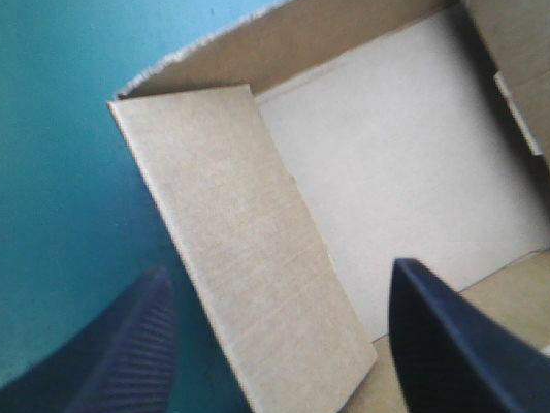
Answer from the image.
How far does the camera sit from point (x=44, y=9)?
roughly 345 mm
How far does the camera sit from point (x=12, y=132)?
roughly 338 mm
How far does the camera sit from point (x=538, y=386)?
roughly 70 mm
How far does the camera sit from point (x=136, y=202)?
roughly 341 mm
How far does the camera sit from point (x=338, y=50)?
roughly 340 mm
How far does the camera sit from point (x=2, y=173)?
roughly 336 mm
